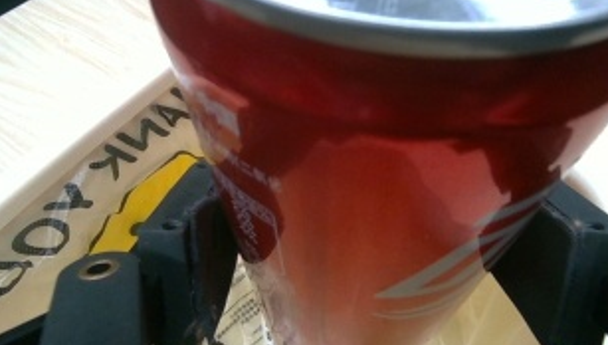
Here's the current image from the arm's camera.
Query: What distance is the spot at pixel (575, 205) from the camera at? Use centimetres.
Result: 7.5 cm.
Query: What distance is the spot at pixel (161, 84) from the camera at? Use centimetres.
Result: 15.4 cm.
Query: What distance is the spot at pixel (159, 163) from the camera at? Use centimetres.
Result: 17.5 cm.
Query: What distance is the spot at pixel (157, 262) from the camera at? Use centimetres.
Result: 7.1 cm.
